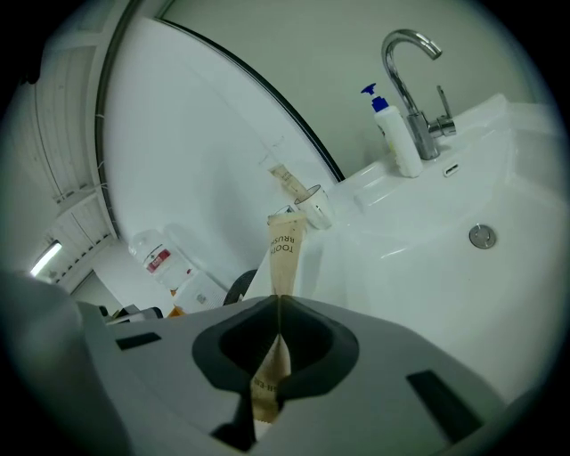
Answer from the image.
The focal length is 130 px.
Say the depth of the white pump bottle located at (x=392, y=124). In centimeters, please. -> about 17.2 cm
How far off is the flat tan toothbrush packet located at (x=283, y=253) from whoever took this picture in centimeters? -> about 12.3 cm
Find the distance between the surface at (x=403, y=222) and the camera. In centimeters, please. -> about 22.4 cm
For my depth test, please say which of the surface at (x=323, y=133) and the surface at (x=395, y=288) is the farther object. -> the surface at (x=323, y=133)
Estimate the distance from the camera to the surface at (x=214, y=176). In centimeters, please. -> about 45.0 cm
